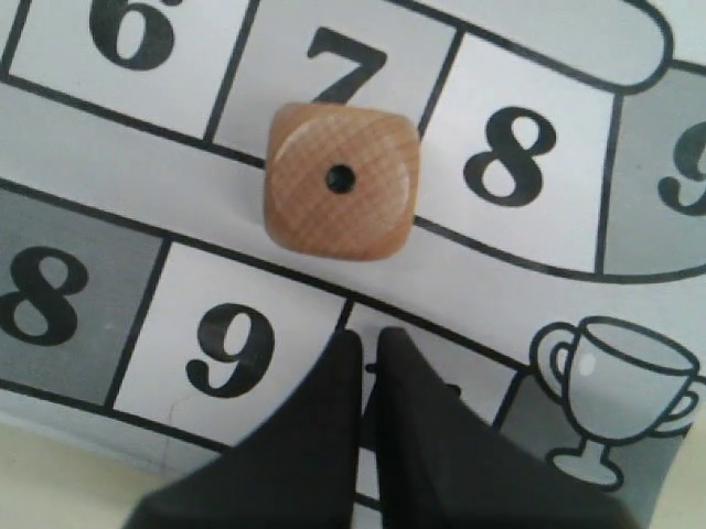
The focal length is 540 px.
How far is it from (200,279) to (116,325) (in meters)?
0.023

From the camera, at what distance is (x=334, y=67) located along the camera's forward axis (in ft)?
0.414

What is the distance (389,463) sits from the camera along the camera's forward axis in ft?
0.306

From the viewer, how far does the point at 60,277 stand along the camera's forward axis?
130mm

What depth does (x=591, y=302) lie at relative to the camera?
13.7 cm

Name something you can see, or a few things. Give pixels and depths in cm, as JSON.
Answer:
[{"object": "tan wooden die", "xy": [341, 179], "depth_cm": 10.3}, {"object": "trophy square", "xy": [606, 397], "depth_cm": 14.0}]

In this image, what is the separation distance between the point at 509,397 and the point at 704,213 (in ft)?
0.217

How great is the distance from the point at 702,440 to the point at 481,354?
0.211ft

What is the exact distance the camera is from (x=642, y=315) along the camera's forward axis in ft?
0.452

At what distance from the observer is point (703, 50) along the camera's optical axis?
12.9 cm

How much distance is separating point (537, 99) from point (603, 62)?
0.017m

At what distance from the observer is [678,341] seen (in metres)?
0.139

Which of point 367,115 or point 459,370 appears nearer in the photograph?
point 367,115

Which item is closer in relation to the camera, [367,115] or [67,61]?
[367,115]

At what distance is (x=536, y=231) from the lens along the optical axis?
0.134 meters

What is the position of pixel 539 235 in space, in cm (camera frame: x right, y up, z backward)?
(4.6, 0.2, -13.4)

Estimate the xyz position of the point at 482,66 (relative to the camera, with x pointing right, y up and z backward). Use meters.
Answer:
(0.031, 0.041, -0.127)

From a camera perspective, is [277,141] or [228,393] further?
[228,393]
